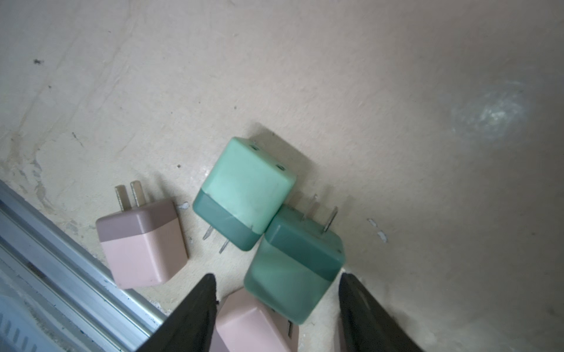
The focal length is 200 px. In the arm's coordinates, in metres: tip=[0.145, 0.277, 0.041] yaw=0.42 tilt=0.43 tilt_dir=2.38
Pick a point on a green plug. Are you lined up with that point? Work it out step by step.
Green plug: pixel (298, 262)
Where the gripper would land: (282, 277)
Gap right in the image: about 0.008 m
Gap up in the image: about 0.008 m
Image right, in the arm's axes = (cos(yaw), sin(yaw)) = (cos(0.42), sin(0.42)) = (0.913, 0.408)
Image up, in the arm's axes = (-sin(yaw), cos(yaw)) = (-0.408, 0.913)
Move = gap right * image right + gap up * image up = 0.008 * (0.913, 0.408) + 0.008 * (-0.408, 0.913) = (0.004, 0.011) m
New position = tip + move = (0.145, 0.277) + (0.004, 0.011) = (0.149, 0.288) m
Length of the move = sqrt(0.004^2 + 0.011^2) = 0.012 m
Lined up (within 0.02 m)? 0.012 < 0.02, so yes
